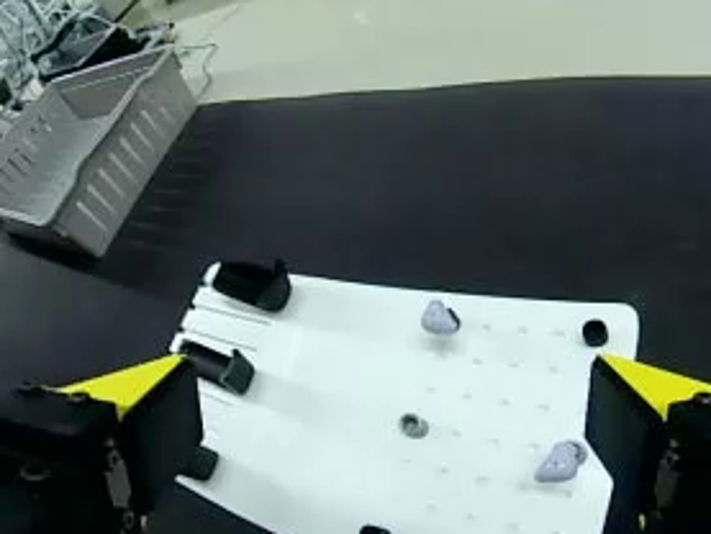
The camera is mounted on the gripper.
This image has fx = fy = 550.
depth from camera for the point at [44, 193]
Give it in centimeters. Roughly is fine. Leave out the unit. 68
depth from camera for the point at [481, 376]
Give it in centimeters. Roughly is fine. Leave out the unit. 27
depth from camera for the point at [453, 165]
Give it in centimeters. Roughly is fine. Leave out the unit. 36
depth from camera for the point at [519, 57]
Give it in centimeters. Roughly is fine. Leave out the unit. 156
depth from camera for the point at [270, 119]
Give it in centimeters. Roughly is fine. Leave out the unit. 50
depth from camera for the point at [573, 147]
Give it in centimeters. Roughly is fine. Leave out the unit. 32
